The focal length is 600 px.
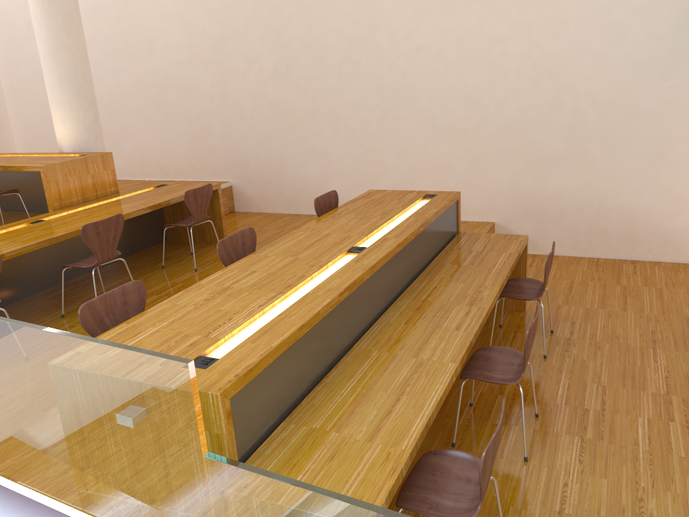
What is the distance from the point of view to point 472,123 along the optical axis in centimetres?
584

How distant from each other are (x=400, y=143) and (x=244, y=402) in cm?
457

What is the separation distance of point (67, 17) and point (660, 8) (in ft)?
17.0

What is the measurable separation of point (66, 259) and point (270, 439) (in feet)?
11.9

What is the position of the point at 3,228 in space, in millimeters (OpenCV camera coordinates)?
(-2541, -223, 4450)

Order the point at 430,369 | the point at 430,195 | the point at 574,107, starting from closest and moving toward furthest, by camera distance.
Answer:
the point at 430,369
the point at 430,195
the point at 574,107

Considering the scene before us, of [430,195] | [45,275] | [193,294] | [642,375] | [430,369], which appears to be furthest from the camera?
[45,275]

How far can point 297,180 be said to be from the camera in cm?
684

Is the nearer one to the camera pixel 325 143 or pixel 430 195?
pixel 430 195

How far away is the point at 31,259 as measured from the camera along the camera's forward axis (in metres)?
4.77

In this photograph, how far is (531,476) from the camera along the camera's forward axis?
2.80m

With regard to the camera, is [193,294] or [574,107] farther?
[574,107]

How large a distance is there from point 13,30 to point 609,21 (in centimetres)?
731

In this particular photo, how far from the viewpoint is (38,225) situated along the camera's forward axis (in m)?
4.46

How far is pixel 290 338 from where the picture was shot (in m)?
2.31

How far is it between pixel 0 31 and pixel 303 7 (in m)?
4.62

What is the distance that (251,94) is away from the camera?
266 inches

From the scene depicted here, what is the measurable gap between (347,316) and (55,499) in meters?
1.43

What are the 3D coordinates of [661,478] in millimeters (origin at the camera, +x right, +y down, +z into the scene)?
(1448, 1008, 2729)

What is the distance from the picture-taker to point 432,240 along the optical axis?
4.07 meters

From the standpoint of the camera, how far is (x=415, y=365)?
2.65 meters

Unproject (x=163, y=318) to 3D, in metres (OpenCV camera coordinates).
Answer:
(-0.77, 0.26, 2.54)

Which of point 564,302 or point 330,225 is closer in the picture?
point 330,225
